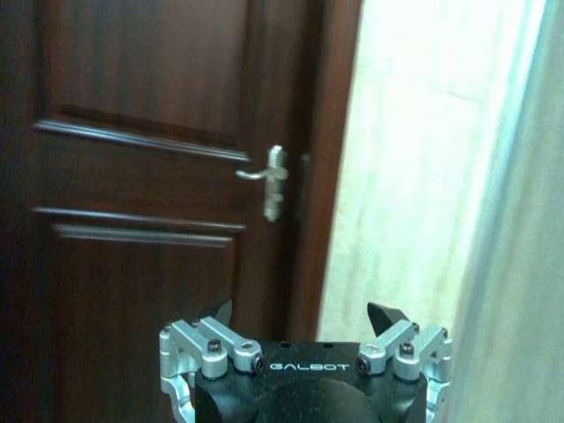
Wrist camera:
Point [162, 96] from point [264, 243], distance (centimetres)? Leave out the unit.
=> 38
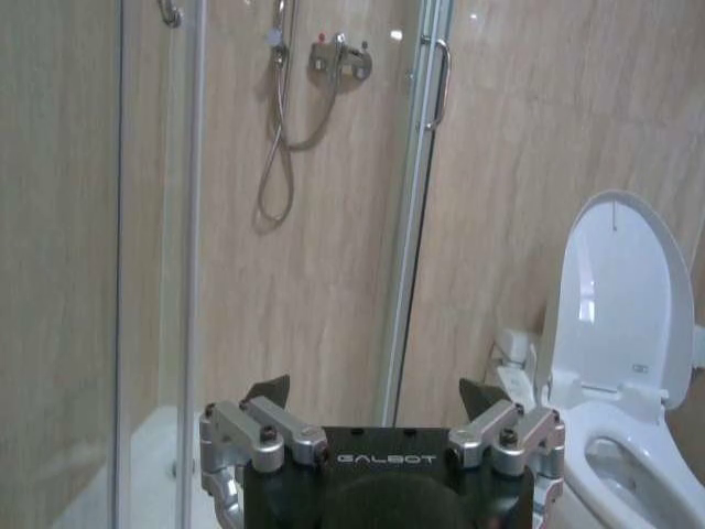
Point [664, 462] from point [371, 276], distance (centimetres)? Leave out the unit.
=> 91
